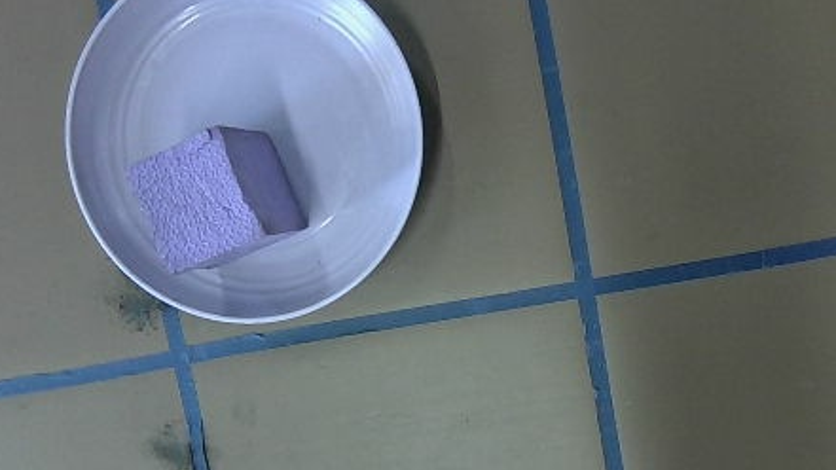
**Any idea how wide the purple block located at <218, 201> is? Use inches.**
around 2.9 inches

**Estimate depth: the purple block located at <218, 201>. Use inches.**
around 16.9 inches

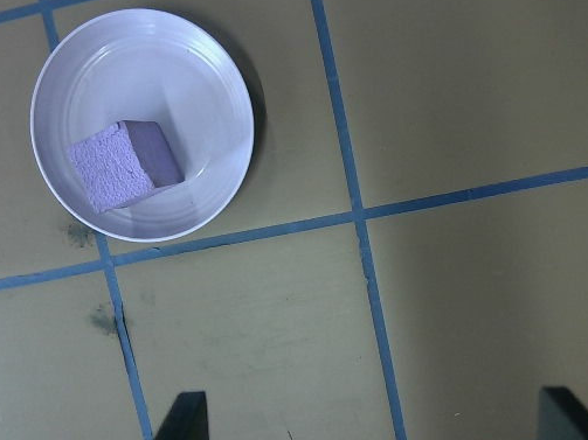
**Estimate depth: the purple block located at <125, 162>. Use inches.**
around 16.6 inches

